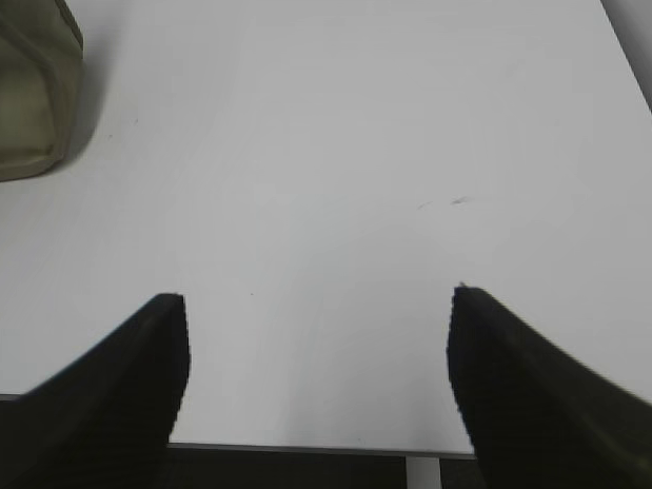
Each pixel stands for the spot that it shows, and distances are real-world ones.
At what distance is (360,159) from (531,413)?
31.3cm

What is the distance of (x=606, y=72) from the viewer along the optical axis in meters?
0.42

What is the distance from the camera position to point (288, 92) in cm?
42.9

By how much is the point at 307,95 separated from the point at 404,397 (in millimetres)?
256

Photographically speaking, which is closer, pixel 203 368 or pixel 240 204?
pixel 203 368

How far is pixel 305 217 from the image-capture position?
1.168 ft

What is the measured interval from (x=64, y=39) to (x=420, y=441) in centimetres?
38.8

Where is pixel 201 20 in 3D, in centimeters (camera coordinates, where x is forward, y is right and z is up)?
(48.8, -11.9, 21.4)

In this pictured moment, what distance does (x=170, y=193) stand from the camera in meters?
0.38

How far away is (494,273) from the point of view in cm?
32.5

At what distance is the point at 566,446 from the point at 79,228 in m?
0.36

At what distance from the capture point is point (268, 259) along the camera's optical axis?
1.112ft

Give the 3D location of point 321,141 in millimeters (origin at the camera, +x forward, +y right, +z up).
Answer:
(395, -3, 79)

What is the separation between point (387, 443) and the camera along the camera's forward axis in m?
0.28

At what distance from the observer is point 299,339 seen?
0.31 m

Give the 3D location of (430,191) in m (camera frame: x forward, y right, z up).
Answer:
(0.363, 0.073, 0.038)

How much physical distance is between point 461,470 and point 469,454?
0.052 ft

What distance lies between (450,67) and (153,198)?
0.27m

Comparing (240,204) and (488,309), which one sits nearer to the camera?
(488,309)

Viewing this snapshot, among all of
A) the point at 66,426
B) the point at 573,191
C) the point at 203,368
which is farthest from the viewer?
the point at 573,191

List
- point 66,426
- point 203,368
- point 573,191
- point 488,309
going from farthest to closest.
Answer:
1. point 573,191
2. point 203,368
3. point 488,309
4. point 66,426

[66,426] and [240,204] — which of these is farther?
[240,204]

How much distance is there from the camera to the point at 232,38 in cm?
47.2
